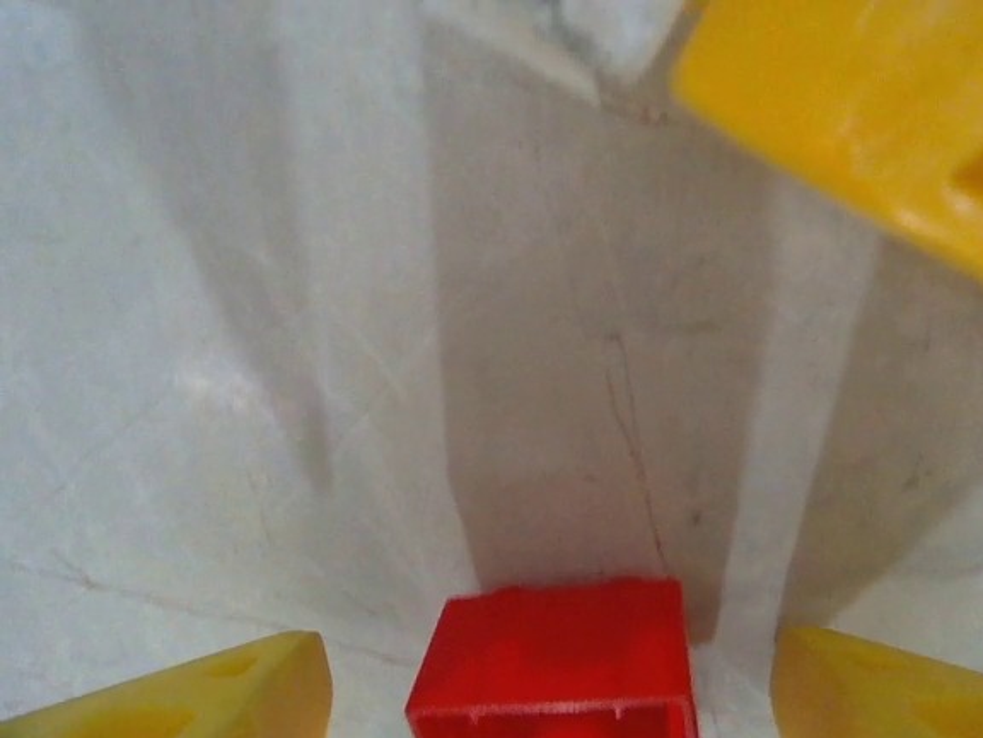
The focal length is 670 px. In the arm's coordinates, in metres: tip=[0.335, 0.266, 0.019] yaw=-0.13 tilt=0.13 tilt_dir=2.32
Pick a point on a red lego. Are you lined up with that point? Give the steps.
Red lego: pixel (560, 701)
Spot straight below the gripper: (548, 665)
Error right in the image ≈ 0.003 m
Error up in the image ≈ 0.011 m (measured parallel to the ground, though from here the point appears below the landing spot)
Image right, in the arm's axes = (cos(yaw), sin(yaw)) = (cos(-0.13), sin(-0.13)) = (0.992, -0.130)
Image up, in the arm's axes = (-sin(yaw), cos(yaw)) = (0.130, 0.992)
Move = error right × image right + error up × image up = 0.003 × (0.992, -0.130) + 0.011 × (0.130, 0.992) = (0.004, 0.011) m
Goal = tip + move = (0.335, 0.266) + (0.004, 0.011) = (0.339, 0.277) m
Distance to move = √(0.004² + 0.011²) = 0.012 m
Lined up (within 0.02 m)? 0.012 < 0.02, so yes
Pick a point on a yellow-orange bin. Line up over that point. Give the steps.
Yellow-orange bin: pixel (905, 120)
Spot straight below the gripper: (548, 665)
Error right in the image ≈ 0.034 m
Error up in the image ≈ 0.069 m
Image right, in the arm's axes = (cos(yaw), sin(yaw)) = (cos(-0.13), sin(-0.13)) = (0.992, -0.130)
Image up, in the arm's axes = (-sin(yaw), cos(yaw)) = (0.130, 0.992)
Move = error right × image right + error up × image up = 0.034 × (0.992, -0.130) + 0.069 × (0.130, 0.992) = (0.043, 0.064) m
Goal = tip + move = (0.335, 0.266) + (0.043, 0.064) = (0.378, 0.330) m
Distance to move = √(0.043² + 0.064²) = 0.077 m
Already lined up (within 0.02 m)? 0.077 ≥ 0.02, so no
